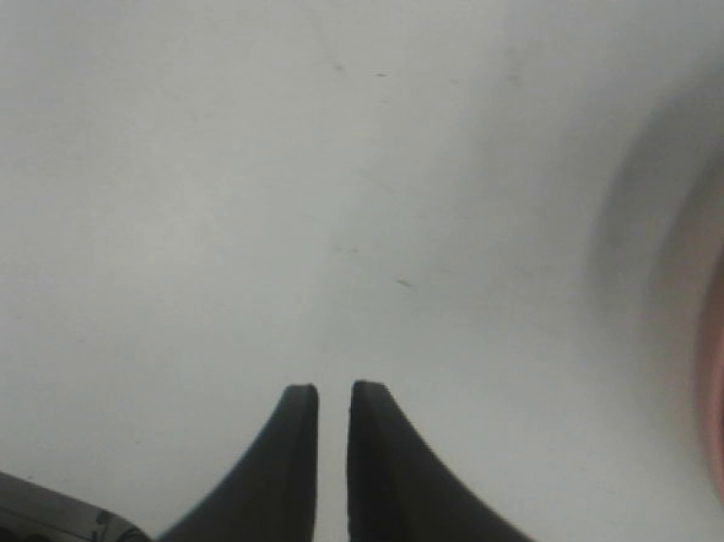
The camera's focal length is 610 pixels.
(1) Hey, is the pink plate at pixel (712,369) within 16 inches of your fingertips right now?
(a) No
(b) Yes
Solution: (b)
